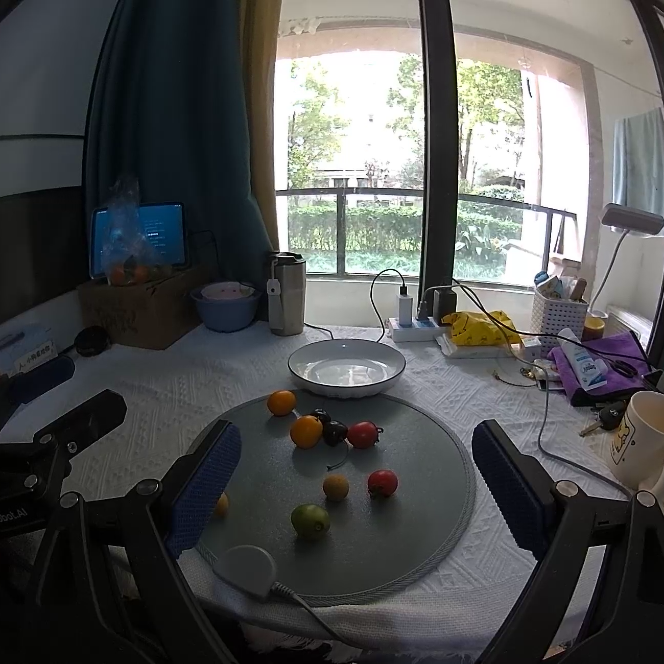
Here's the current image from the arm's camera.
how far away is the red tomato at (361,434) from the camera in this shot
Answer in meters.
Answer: 0.327 m
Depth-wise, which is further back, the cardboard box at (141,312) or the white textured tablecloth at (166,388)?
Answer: The cardboard box
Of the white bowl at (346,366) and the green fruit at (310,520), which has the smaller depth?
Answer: The green fruit
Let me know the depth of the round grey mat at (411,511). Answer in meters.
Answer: 0.252 m
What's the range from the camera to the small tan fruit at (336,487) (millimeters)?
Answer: 260 mm
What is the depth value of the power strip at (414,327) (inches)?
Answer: 24.5 in
